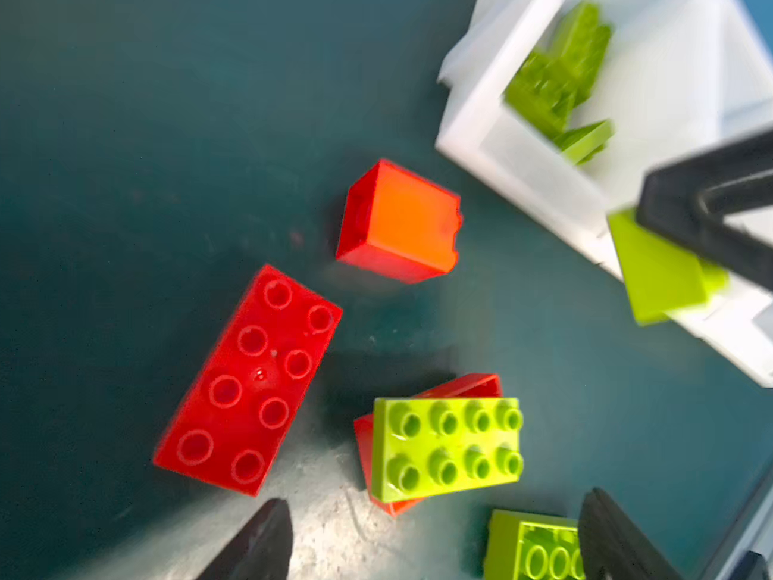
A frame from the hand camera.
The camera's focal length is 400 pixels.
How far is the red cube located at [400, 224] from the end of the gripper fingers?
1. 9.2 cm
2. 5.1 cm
1
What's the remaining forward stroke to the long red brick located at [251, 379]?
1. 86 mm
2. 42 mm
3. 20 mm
2
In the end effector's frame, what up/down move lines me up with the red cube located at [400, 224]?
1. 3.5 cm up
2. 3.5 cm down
1
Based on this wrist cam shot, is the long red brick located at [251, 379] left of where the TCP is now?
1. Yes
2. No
1
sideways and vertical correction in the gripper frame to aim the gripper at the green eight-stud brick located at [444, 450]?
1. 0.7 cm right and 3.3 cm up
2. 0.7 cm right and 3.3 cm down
2
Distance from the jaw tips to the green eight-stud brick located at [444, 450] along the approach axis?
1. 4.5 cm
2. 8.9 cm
1
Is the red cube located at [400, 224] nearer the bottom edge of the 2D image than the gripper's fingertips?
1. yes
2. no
2
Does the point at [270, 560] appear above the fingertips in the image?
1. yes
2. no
2
